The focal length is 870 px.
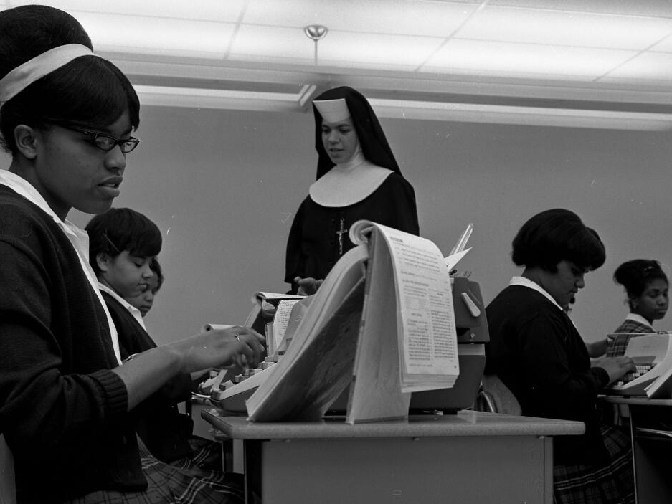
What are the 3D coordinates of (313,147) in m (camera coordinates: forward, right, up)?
(6.18, -0.16, 0.74)

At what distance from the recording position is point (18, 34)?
1.33m

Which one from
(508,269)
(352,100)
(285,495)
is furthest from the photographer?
(508,269)

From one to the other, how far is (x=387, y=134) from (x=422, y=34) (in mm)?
1209

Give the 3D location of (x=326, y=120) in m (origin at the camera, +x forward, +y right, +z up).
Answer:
(3.39, -0.04, 0.51)

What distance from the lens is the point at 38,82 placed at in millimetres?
1311

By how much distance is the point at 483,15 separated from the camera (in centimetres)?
492

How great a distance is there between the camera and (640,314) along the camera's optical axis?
462 cm

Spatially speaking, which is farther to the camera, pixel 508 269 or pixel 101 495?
pixel 508 269

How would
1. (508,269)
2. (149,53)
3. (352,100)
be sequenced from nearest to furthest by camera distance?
(352,100) < (149,53) < (508,269)

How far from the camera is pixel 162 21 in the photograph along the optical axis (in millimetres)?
4892

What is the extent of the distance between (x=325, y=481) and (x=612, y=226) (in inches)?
226

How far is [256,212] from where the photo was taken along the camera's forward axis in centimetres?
604

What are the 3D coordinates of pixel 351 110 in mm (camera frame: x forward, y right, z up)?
(3338, 61, 543)

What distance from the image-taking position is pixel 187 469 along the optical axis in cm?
147

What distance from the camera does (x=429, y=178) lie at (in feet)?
20.8

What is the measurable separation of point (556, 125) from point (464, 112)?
78 centimetres

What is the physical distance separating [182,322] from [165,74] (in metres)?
1.77

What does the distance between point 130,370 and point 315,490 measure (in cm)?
30

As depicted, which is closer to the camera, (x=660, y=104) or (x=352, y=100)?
(x=352, y=100)

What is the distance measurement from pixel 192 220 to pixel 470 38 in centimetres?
219

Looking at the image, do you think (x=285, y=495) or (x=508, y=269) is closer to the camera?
(x=285, y=495)

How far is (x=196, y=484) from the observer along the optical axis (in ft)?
4.60
